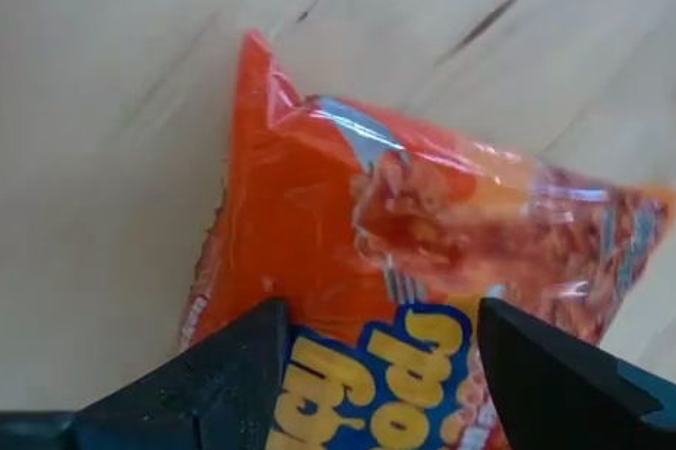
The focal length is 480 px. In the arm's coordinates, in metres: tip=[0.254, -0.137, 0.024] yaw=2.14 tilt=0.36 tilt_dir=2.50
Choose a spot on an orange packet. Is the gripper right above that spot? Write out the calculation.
Orange packet: at (449, 257)
Where the gripper would land: (378, 315)
Error right in the picture ≈ 0.014 m
Error up in the picture ≈ 0.014 m
Picture right, in the arm's axes = (cos(yaw), sin(yaw)) = (cos(2.14), sin(2.14)) = (-0.539, 0.842)
Picture up, in the arm's axes = (-sin(yaw), cos(yaw)) = (-0.842, -0.539)
Move = error right × picture right + error up × picture up = 0.014 × (-0.539, 0.842) + 0.014 × (-0.842, -0.539) = (-0.019, 0.004) m
Goal = tip + move = (0.254, -0.137) + (-0.019, 0.004) = (0.235, -0.133) m
Length of the move = √((-0.019)² + 0.004²) = 0.019 m
Lined up (within 0.02 m)? 0.019 < 0.02, so yes
